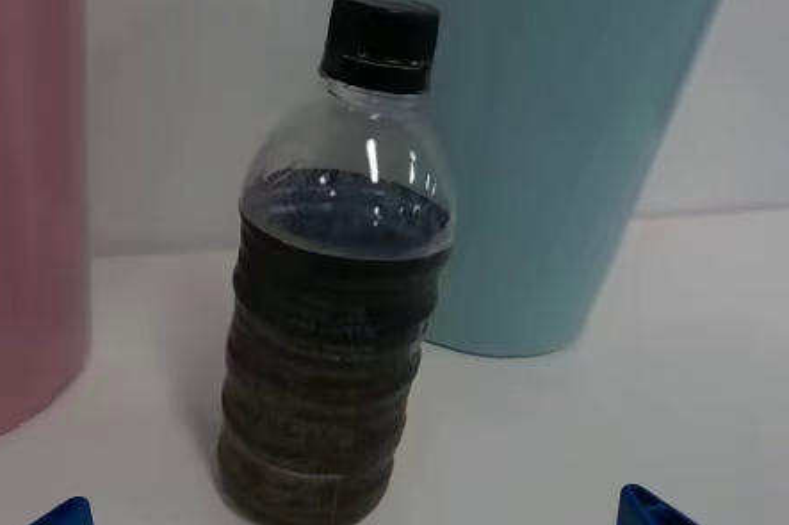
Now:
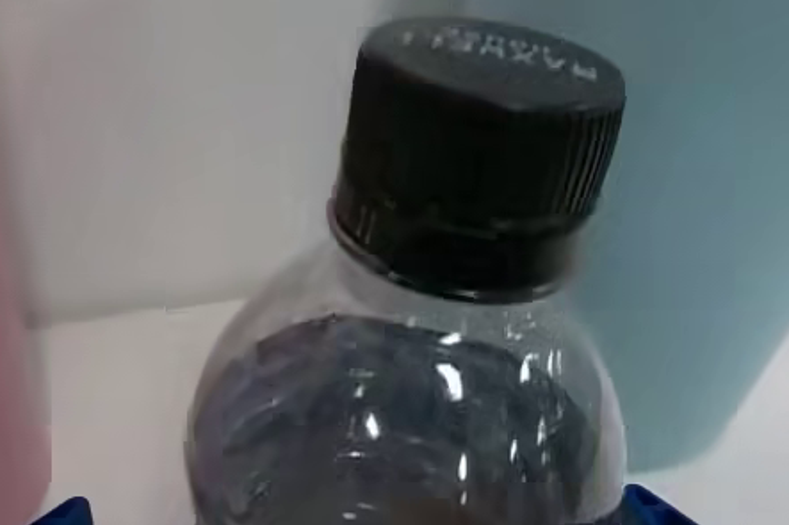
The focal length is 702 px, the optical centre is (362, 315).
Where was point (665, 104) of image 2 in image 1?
[509, 80]
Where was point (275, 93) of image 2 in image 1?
[258, 87]
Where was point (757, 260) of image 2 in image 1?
[577, 188]
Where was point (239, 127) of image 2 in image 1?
[232, 110]
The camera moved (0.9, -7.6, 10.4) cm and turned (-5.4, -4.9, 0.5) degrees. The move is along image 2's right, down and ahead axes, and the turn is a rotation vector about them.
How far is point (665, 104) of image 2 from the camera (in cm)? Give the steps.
Match in image 1: (509, 80)
Lens distortion: small
Without the rotation = (509, 80) rotated by (5.4, 4.9, -0.5) degrees = (577, -4)
Shift in y = -4 - 104 = -108 px
Pixels from centre = -4 - 315 = -319 px
Depth = (focal length × move down - pixels from centre × move ahead) / shift = (702 × (-7.6) - (-319) × 10.4) / (-108) = (-5335.2 - (-3317.6)) / (-108) = -2017.6 / (-108) = 18.7 cm
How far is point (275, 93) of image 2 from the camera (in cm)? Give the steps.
Match in image 1: (258, 87)
Lens distortion: small
Without the rotation = (258, 87) rotated by (5.4, 4.9, -0.5) degrees = (314, 15)
Shift in y = 15 - 93 = -78 px
Pixels from centre = 15 - 315 = -300 px
Depth = (focal length × move down - pixels from centre × move ahead) / shift = (702 × (-7.6) - (-300) × 10.4) / (-78) = (-5335.2 - (-3120)) / (-78) = -2215.2 / (-78) = 28.4 cm
